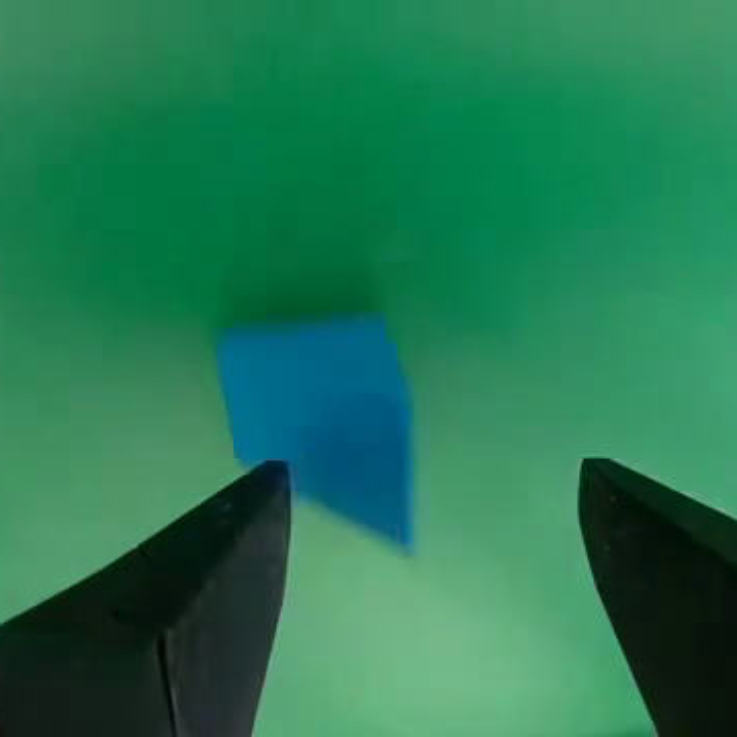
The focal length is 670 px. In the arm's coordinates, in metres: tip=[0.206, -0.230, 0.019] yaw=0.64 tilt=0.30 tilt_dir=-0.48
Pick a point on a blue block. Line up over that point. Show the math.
Blue block: pixel (320, 416)
Spot straight below the gripper: (405, 402)
Error right in the image ≈ -0.018 m
Error up in the image ≈ 0.010 m, after correcting for the viewing angle (in raw pixels, the point is below the landing spot)
Image right, in the arm's axes = (cos(yaw), sin(yaw)) = (cos(0.64), sin(0.64)) = (0.802, 0.597)
Image up, in the arm's axes = (-sin(yaw), cos(yaw)) = (-0.597, 0.802)
Move = error right × image right + error up × image up = -0.018 × (0.802, 0.597) + 0.010 × (-0.597, 0.802) = (-0.020, -0.003) m
Goal = tip + move = (0.206, -0.230) + (-0.020, -0.003) = (0.186, -0.233) m
Length of the move = √((-0.020)² + (-0.003)²) = 0.02022 m
Lined up already (within 0.02 m)? 0.02022 ≥ 0.02, so no
